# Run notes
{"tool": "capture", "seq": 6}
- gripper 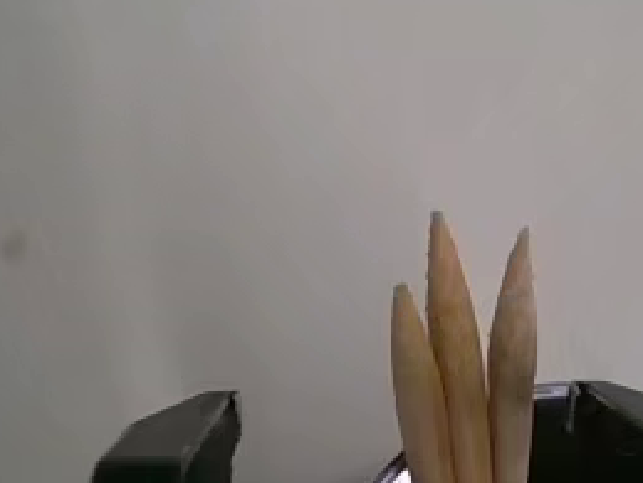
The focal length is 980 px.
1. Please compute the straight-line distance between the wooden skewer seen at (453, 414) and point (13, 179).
124 mm
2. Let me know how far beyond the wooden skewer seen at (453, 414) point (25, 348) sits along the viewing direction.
79 mm
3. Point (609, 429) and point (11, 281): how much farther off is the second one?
120 mm
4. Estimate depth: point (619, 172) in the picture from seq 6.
227 mm
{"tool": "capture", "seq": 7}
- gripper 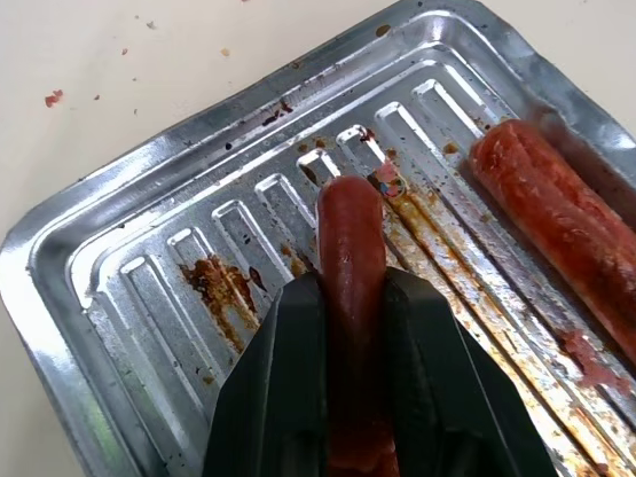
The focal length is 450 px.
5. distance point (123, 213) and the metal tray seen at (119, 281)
18 mm
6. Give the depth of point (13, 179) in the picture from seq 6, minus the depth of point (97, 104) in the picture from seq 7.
76 mm
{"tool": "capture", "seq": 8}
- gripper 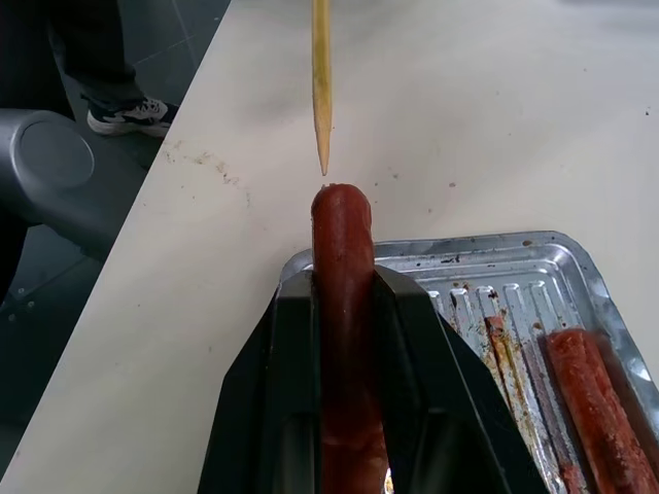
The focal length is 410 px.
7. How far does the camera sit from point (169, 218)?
181 mm
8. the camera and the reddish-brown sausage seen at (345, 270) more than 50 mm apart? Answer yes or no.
yes
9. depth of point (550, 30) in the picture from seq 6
234 mm
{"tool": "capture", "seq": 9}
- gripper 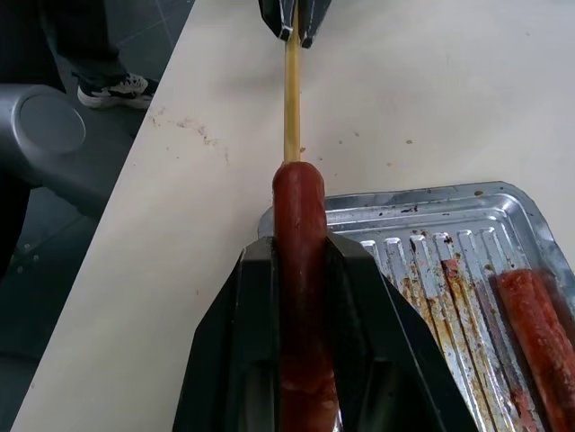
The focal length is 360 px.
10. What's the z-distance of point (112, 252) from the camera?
157 mm
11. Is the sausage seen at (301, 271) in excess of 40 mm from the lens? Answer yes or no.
yes
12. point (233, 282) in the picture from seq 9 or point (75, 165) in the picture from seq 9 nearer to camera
point (233, 282) in the picture from seq 9
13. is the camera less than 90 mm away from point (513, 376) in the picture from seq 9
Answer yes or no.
no
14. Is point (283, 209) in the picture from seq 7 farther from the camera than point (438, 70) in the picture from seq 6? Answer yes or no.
no
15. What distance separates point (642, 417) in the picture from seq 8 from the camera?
158 mm
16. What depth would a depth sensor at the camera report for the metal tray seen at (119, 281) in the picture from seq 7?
114 mm
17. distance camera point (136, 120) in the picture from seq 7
131 mm
